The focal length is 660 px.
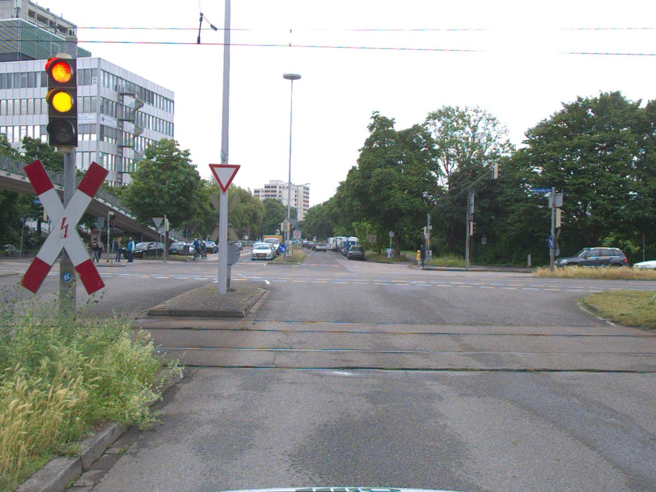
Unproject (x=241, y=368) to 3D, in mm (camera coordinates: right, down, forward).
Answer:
(-1062, 1433, 8093)

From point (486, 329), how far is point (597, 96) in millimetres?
48598

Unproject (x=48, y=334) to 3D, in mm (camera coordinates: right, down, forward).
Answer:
(-2569, 777, 6045)

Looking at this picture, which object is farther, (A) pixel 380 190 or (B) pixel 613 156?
(A) pixel 380 190

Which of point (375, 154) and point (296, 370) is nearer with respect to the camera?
point (296, 370)

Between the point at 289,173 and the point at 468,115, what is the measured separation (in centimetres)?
2314

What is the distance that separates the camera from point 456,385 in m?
7.37

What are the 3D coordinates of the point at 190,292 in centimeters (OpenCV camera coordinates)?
(-359, 117, 1717)

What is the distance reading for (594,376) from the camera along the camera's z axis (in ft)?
26.2

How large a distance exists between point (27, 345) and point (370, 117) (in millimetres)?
63692

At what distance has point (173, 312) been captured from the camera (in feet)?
44.3

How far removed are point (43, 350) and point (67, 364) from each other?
79cm

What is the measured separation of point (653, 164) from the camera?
51612 millimetres

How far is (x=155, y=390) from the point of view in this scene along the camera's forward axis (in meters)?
6.01

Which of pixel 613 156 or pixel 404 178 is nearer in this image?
pixel 613 156

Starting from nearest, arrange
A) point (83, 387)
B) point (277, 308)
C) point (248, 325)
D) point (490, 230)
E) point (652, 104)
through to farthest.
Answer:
point (83, 387)
point (248, 325)
point (277, 308)
point (652, 104)
point (490, 230)

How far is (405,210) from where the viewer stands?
6471 cm

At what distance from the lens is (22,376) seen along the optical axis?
515 cm

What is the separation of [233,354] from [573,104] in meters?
53.4

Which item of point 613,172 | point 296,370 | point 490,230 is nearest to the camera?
point 296,370

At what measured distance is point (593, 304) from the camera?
52.9 ft

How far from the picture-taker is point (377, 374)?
25.7 feet

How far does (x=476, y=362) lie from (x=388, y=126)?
5956cm
